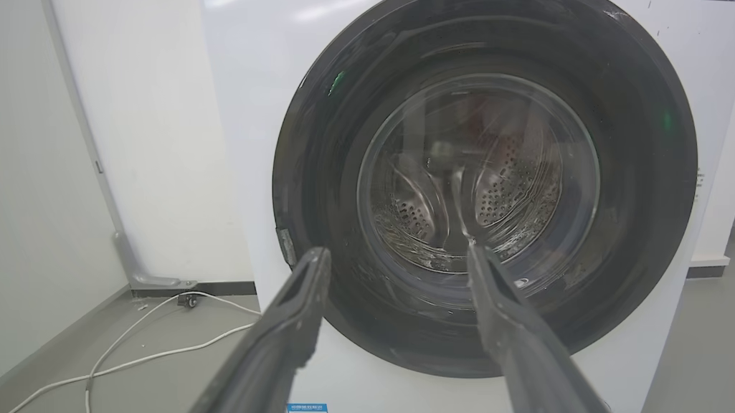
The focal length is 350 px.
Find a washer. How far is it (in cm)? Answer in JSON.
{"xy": [499, 115], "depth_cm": 43.2}
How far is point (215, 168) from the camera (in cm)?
101.9
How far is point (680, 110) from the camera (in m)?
0.36
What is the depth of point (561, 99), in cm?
39.3
